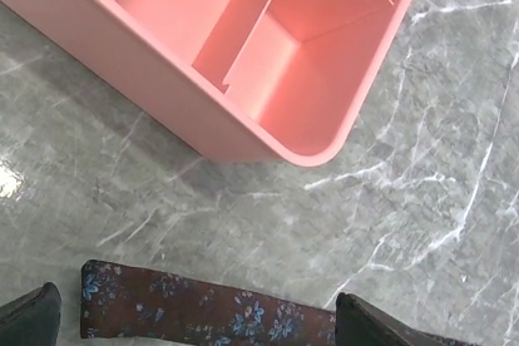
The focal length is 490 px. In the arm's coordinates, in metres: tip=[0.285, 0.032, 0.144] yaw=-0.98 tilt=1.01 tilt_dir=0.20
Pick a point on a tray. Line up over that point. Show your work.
Tray: pixel (214, 38)
Spot straight below the gripper: (76, 277)
Error right in the image: about 0.071 m
Error up in the image: about 0.138 m
Image right, in the arm's axes = (cos(yaw), sin(yaw)) = (cos(-0.98), sin(-0.98)) = (0.557, -0.830)
Image up, in the arm's axes = (-sin(yaw), cos(yaw)) = (0.830, 0.557)
Move = error right * image right + error up * image up = 0.071 * (0.557, -0.830) + 0.138 * (0.830, 0.557) = (0.154, 0.018) m
New position = tip + move = (0.285, 0.032) + (0.154, 0.018) = (0.439, 0.050) m
Length of the move = sqrt(0.154^2 + 0.018^2) = 0.155 m
Lined up to begin with (within 0.02 m)? 0.155 >= 0.02, so no
